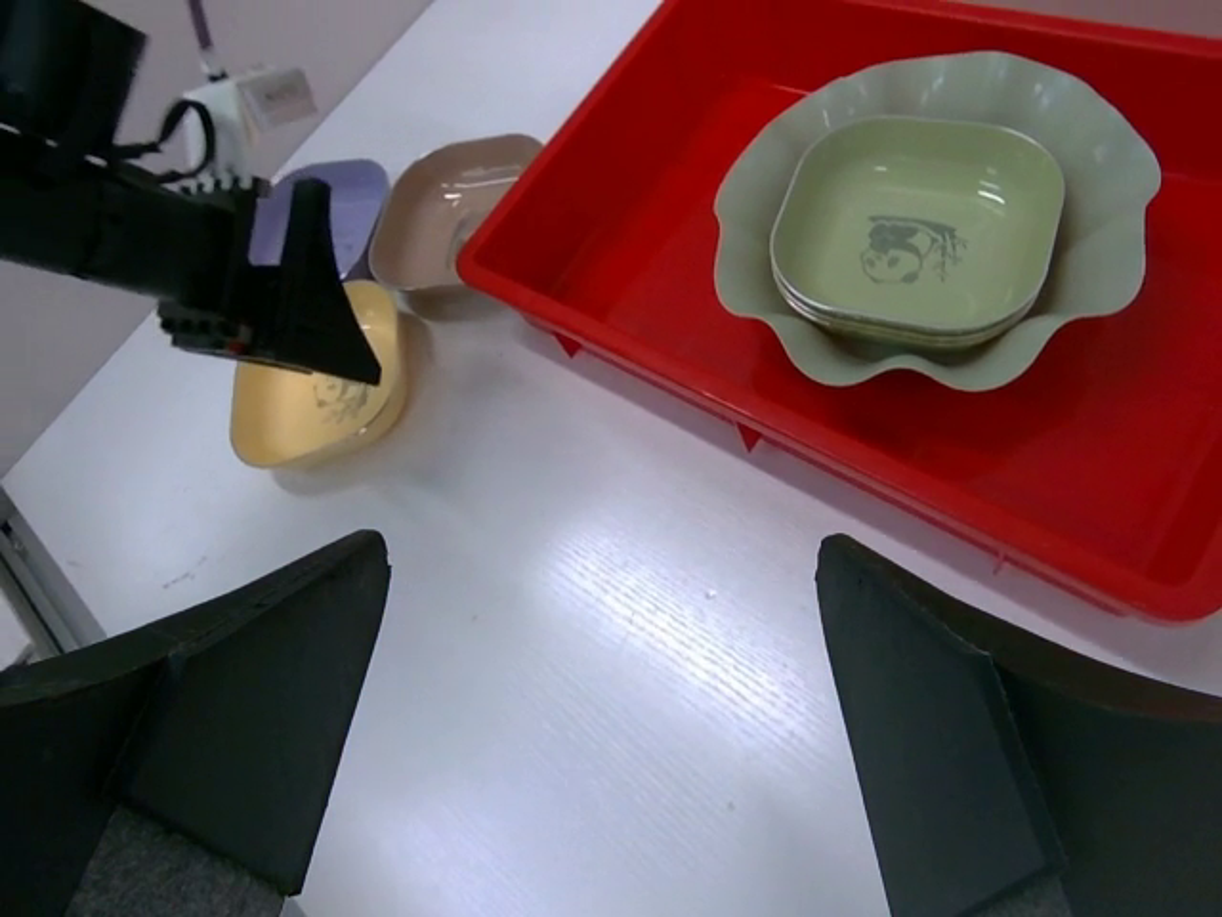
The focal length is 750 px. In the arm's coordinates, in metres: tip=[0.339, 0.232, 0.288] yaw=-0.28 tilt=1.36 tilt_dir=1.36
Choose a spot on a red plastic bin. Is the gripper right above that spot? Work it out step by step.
Red plastic bin: pixel (1079, 469)
Where the gripper would land: (789, 727)
Error right in the picture ≈ 0.159 m
Error up in the picture ≈ 0.117 m
Picture right, in the arm's axes = (cos(yaw), sin(yaw)) = (cos(-0.28), sin(-0.28)) = (0.961, -0.276)
Picture up, in the arm's axes = (-sin(yaw), cos(yaw)) = (0.276, 0.961)
Move = error right · picture right + error up · picture up = 0.159 · (0.961, -0.276) + 0.117 · (0.276, 0.961) = (0.185, 0.069) m
Goal = tip + move = (0.339, 0.232) + (0.185, 0.069) = (0.524, 0.301) m
Length of the move = √(0.185² + 0.069²) = 0.197 m
Lined up (within 0.02 m)? 0.197 ≥ 0.02, so no
